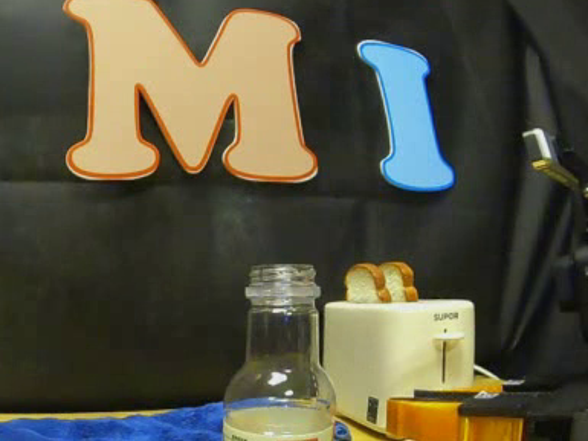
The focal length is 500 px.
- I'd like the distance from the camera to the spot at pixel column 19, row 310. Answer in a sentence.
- I'd estimate 20.6 in.
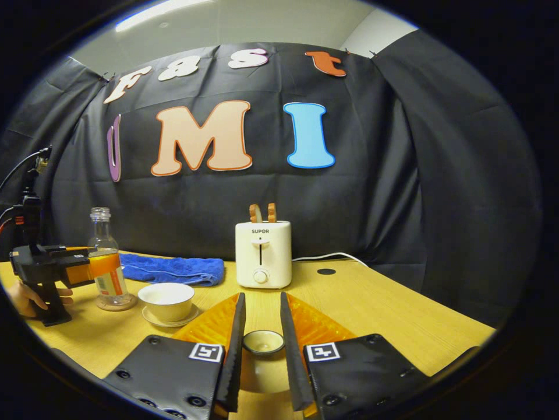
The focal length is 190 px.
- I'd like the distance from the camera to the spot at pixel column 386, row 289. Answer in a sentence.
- I'd estimate 13.0 in.
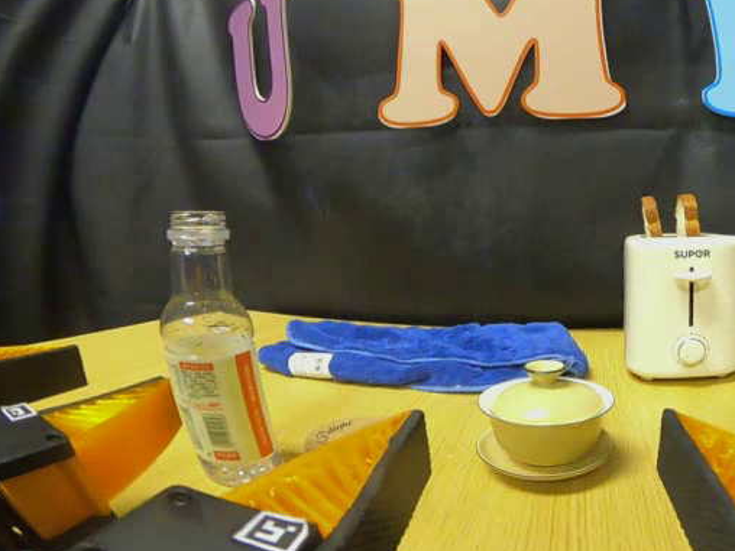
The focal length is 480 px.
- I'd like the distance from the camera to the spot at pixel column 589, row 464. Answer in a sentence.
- I'd estimate 9.8 in.
